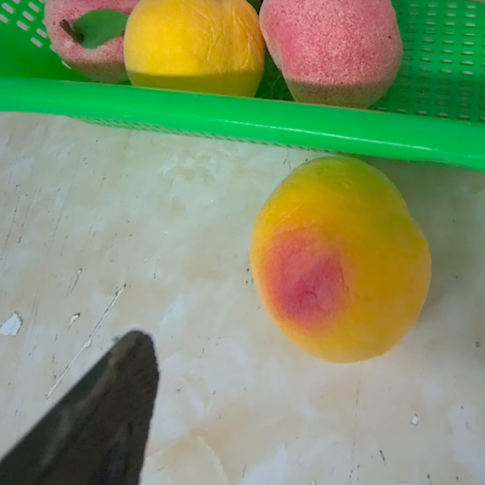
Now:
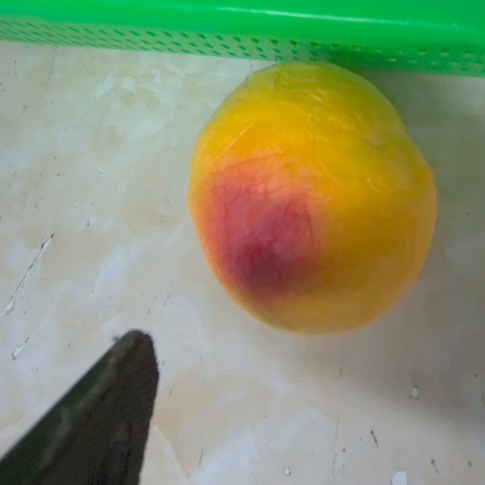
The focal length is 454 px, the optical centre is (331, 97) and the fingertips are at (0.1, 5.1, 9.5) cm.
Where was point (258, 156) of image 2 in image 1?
[306, 225]
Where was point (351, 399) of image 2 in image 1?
[365, 424]
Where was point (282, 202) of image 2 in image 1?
[323, 258]
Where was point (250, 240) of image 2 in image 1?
[300, 285]
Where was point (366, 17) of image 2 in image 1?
[380, 140]
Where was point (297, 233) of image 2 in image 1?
[332, 281]
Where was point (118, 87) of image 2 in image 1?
[181, 165]
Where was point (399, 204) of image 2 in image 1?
[404, 264]
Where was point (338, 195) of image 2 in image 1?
[361, 255]
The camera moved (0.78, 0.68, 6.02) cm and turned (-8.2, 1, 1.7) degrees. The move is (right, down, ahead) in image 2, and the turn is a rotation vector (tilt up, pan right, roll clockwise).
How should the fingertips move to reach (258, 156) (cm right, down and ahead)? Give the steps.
In image 1: (306, 225)
Lens distortion: small
Corrected for the turn = (306, 225) rotated by (8.2, -1, -1.7) degrees = (302, 158)
Disparity in x = 302 - 258 = 44 px
Pixels from centre = 302 - 331 = -29 px
Depth = (focal length * move right - pixels from centre * move ahead) / disparity = (454 * 0.78 - (-29) * 6.02) / 44 = (354.12 - (-174.58)) / 44 = 528.7 / 44 = 12.0 cm
Right of the camera = (x - centre x) * depth / focal length = (258 - 331) * 12.0 / 454 = -1.9 cm
Down from the camera = (y - centre y) * depth / focal length = (156 - 97) * 12.0 / 454 = 1.6 cm
From the fingertips = (right, down, depth) - fingertips = (-1.9, 1.6, 12.0) - (0.1, 5.1, 9.5) = (-2.0, -3.5, 2.5) cm
Between the fingers? no
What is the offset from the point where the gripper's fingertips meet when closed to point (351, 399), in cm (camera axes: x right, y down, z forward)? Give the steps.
In image 1: (365, 424)
Lens distortion: small, but non-square pixels can throw off triangulation
Depth by eye: about 15.8 cm
Right of the camera: about 0.7 cm
Down from the camera: about 9.9 cm
From the fingertips = (right, down, depth) - fingertips = (0.7, 9.9, 15.8) - (0.1, 5.1, 9.5) = (0.6, 4.8, 6.3) cm
Between the fingers? no
